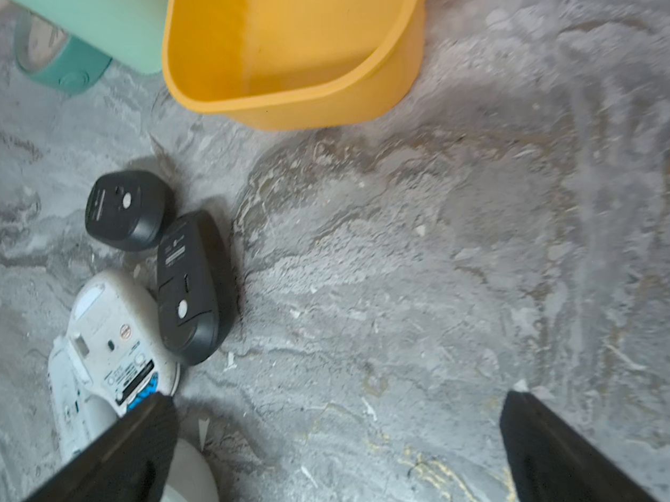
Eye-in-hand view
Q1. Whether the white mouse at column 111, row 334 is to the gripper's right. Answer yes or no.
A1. no

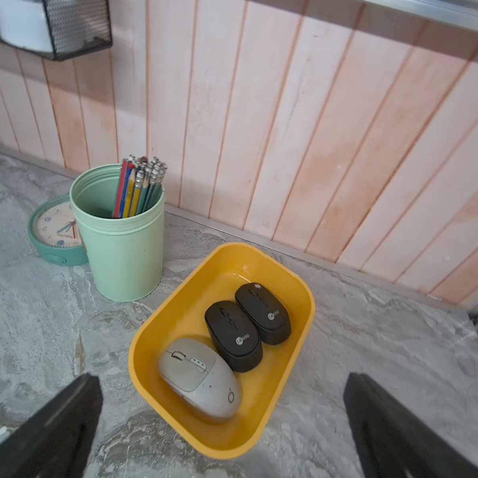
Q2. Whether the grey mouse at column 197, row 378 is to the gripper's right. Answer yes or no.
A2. no

